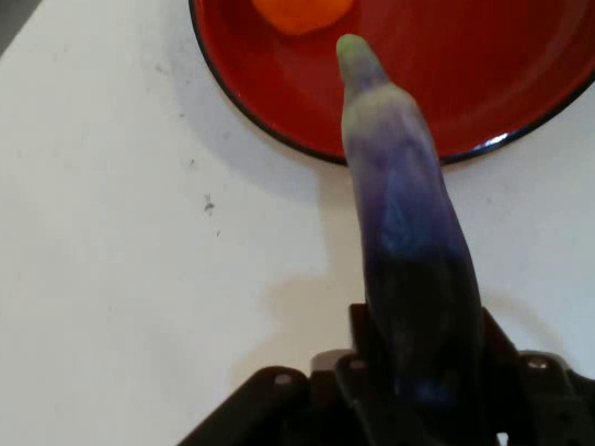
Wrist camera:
| the eggplant near (410, 240) distance from lens | 0.154 m |
| the surface at (529, 129) z-depth | 0.328 m |
| depth at the surface at (584, 322) | 0.337 m |
| the surface at (510, 232) depth from viewpoint | 0.353 m |
| estimated depth of the surface at (228, 315) | 0.381 m |
| farther one between the surface at (340, 309) and the surface at (377, 180) | the surface at (340, 309) |
| sensor-to-surface at (441, 273) distance | 0.151 m |
